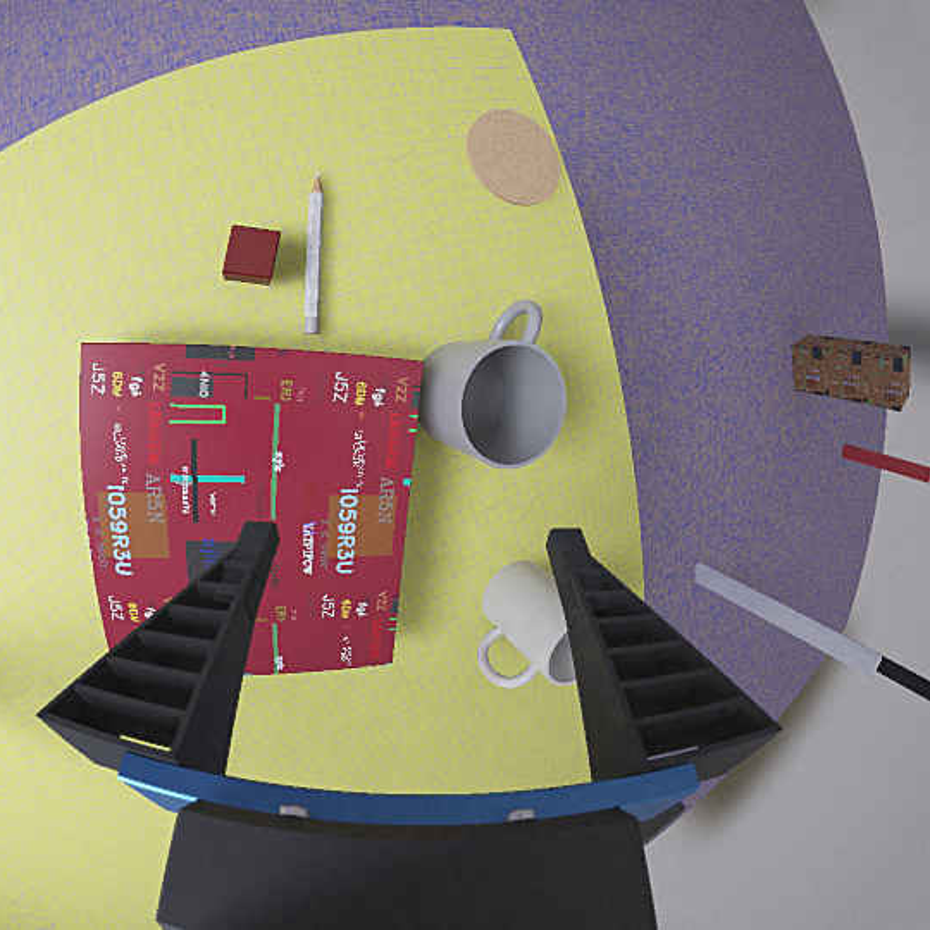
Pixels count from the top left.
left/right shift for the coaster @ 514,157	80 millimetres right
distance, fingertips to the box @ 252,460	171 millimetres
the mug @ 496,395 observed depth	366 millimetres
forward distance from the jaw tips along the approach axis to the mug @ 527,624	124 millimetres
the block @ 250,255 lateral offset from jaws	102 millimetres left
